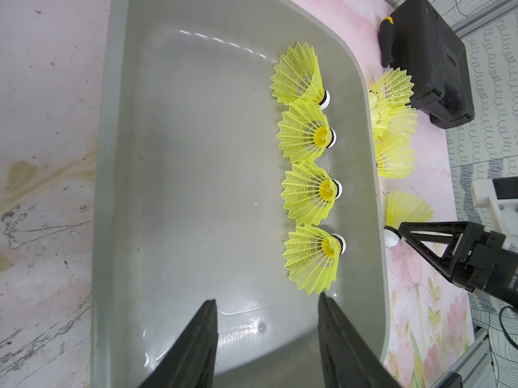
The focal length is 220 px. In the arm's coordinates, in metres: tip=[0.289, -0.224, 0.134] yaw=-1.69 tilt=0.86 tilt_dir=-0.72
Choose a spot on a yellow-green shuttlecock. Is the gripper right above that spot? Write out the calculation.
Yellow-green shuttlecock: pixel (315, 248)
Spot straight below the gripper: (196, 274)
Error right in the picture ≈ 0.137 m
Error up in the picture ≈ 0.017 m
Picture right, in the arm's axes = (cos(yaw), sin(yaw)) = (cos(-1.69), sin(-1.69)) = (-0.119, -0.993)
Picture up, in the arm's axes = (-sin(yaw), cos(yaw)) = (0.993, -0.119)
Move = error right · picture right + error up · picture up = 0.137 · (-0.119, -0.993) + 0.017 · (0.993, -0.119) = (0.001, -0.138) m
New position = tip + move = (0.289, -0.224) + (0.001, -0.138) = (0.290, -0.362) m
Length of the move = √(0.001² + (-0.138)²) = 0.138 m
Lined up (within 0.02 m)? 0.138 ≥ 0.02, so no
